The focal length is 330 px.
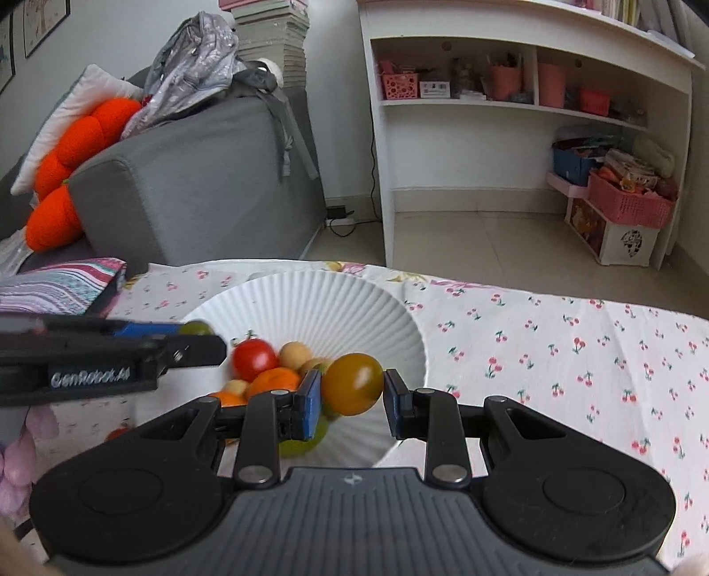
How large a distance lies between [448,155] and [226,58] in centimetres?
85.2

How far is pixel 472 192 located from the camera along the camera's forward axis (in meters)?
1.163

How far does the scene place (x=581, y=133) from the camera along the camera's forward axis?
890 mm

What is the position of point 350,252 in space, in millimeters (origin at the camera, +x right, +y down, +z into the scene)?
(-4, -158, 1050)

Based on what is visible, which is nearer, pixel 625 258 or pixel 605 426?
pixel 605 426

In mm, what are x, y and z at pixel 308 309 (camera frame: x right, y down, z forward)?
(-37, 6, 282)

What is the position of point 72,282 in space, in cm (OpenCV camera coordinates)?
(-40.8, -2.8, 35.2)

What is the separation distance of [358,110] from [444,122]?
0.312 metres

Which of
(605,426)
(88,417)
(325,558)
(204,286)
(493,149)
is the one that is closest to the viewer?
(325,558)

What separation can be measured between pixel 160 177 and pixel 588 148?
1.198 meters

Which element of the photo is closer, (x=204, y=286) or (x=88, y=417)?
(x=88, y=417)

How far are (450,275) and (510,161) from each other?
576 mm

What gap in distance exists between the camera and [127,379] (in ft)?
0.323

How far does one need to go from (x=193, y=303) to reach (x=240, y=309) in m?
0.116

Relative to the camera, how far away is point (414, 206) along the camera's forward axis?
1.236 m

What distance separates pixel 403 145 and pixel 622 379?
1.111 meters

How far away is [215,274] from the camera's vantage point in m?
0.389

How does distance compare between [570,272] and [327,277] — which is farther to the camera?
[570,272]

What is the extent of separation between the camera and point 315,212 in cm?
106.2

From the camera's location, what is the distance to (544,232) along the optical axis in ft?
3.381

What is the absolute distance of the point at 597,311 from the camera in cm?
25.8

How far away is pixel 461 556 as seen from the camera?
0.035m

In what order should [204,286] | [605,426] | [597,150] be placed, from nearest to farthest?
[605,426]
[204,286]
[597,150]
